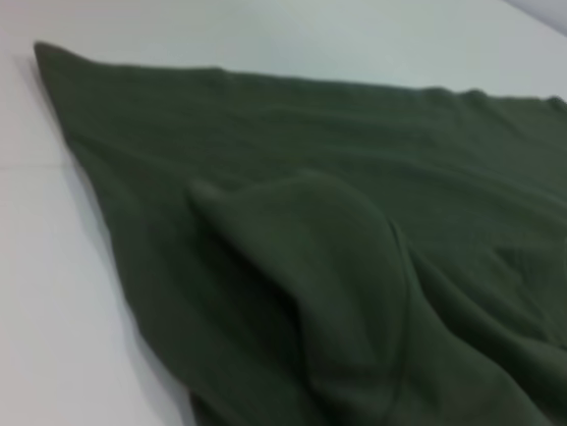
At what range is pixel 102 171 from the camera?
330 millimetres

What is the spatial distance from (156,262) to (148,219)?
3.2cm

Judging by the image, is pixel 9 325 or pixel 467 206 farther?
pixel 467 206

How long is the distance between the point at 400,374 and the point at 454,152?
25.4 centimetres

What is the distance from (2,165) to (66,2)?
25.8cm

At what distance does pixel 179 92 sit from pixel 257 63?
0.12 meters

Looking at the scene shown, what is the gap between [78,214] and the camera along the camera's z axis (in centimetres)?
29.9

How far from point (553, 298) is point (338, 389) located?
16.6 centimetres

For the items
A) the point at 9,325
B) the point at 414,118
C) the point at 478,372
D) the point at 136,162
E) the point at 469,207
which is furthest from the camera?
the point at 414,118

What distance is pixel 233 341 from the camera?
257 mm

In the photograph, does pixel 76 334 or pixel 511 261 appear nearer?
pixel 76 334

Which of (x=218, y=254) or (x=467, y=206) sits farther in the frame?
(x=467, y=206)

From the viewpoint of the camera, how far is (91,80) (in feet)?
1.32

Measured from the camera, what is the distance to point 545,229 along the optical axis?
41.8 cm

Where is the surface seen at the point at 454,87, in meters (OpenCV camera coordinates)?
(0.169, -0.125, 0.626)

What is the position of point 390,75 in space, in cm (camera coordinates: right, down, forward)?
(10.2, -13.1, 60.0)

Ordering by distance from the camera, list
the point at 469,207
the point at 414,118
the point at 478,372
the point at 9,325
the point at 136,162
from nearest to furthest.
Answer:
the point at 9,325 < the point at 478,372 < the point at 136,162 < the point at 469,207 < the point at 414,118

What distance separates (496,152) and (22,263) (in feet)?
1.25

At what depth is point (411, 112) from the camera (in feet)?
1.71

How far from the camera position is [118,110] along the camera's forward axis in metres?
0.39

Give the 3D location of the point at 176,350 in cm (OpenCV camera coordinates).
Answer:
(-4.2, 5.4, 24.4)

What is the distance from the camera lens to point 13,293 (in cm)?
24.9

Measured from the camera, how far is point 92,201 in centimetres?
31.0
